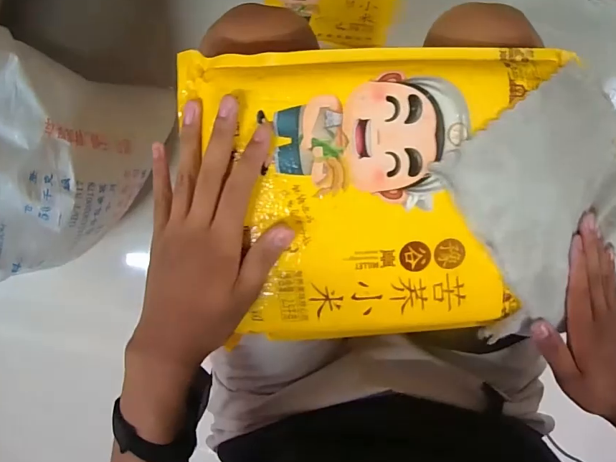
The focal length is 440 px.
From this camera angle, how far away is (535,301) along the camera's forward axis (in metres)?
0.32

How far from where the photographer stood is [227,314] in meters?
0.32

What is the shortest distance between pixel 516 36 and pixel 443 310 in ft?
0.81

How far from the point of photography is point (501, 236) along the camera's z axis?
0.31 meters

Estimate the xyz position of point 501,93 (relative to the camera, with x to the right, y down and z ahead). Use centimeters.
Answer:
(13.7, -10.1, 28.6)

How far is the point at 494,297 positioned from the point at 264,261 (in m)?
0.18

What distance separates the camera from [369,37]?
767 mm

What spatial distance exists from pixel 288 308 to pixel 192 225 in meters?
0.10

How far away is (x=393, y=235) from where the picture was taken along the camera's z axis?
1.065 feet

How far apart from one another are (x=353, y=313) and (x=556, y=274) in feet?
0.56

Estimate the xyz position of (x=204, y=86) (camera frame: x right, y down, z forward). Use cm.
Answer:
(-8.4, -10.5, 31.9)

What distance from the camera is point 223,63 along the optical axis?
1.028 feet

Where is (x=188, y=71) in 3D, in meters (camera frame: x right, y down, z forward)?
(-0.100, -0.118, 0.322)

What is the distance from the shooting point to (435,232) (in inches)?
12.65

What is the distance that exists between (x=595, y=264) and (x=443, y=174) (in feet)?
0.54

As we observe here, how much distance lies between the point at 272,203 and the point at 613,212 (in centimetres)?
30.6

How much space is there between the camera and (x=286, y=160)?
0.32 meters

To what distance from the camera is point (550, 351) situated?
320mm
